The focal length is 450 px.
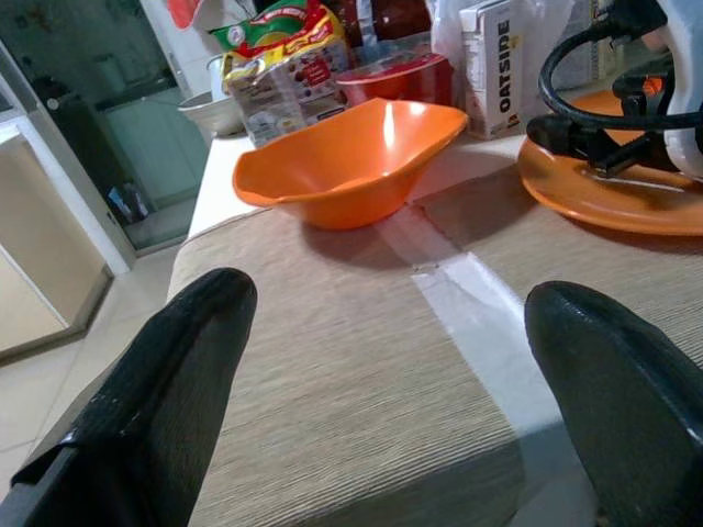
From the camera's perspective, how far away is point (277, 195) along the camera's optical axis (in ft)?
1.268

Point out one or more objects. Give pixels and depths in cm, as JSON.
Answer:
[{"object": "orange bowl", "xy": [348, 159], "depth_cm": 43.9}]

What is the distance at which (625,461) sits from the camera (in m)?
0.069

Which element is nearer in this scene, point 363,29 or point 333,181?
point 333,181

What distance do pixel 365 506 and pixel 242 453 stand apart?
0.210 ft

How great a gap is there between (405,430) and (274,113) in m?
0.436

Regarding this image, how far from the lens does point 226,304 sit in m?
0.086

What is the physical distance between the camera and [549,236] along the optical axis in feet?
0.935

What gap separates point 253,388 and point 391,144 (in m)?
0.275

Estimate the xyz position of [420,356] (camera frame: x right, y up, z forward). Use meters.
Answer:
(0.034, -0.048, 0.229)

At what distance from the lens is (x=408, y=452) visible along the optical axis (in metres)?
0.186

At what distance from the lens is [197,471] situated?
0.074 m

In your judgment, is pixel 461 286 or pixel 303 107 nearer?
pixel 461 286

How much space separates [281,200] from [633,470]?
0.257m

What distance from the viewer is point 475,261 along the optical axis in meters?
0.284

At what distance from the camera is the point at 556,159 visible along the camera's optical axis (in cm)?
34.9

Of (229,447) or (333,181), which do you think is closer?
(229,447)

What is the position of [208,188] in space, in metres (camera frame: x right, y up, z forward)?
(-0.182, 0.094, 0.558)
